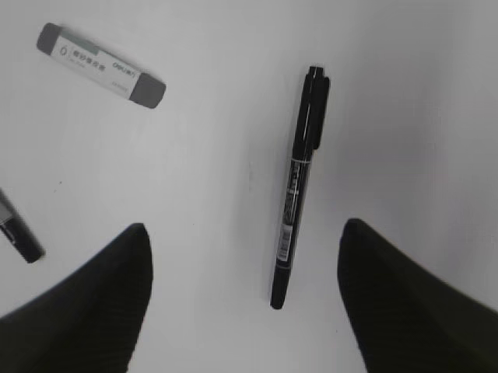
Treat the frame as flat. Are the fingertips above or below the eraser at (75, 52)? Below
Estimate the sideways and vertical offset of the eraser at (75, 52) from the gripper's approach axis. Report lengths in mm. 83 millimeters left and 48 millimeters up
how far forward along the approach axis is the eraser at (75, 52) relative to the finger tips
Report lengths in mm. 100 millimeters
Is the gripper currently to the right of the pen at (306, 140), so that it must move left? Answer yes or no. No
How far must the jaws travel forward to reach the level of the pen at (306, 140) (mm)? 89 millimeters
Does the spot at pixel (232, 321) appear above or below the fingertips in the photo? Below
